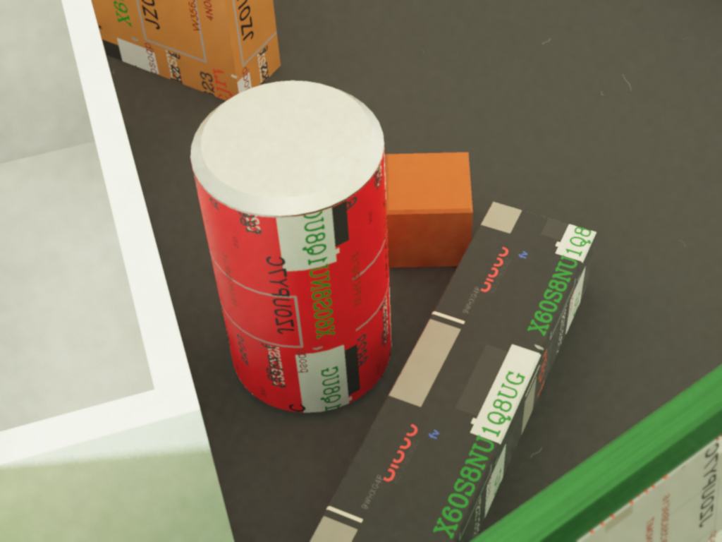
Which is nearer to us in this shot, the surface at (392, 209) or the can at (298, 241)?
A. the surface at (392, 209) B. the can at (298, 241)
B. the can at (298, 241)
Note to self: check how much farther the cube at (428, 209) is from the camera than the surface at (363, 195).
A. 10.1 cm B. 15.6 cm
A. 10.1 cm
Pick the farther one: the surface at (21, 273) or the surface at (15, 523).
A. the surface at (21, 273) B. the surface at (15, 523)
A. the surface at (21, 273)
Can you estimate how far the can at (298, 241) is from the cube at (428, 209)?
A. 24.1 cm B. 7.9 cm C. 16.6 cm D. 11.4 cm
D. 11.4 cm
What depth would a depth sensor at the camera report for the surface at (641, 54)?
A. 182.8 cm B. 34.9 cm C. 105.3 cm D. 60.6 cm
D. 60.6 cm
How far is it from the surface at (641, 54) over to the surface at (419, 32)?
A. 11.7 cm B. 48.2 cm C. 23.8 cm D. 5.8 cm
A. 11.7 cm
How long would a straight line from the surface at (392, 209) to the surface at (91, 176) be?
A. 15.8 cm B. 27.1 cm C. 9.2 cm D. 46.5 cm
A. 15.8 cm
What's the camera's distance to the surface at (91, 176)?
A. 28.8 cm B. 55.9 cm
B. 55.9 cm
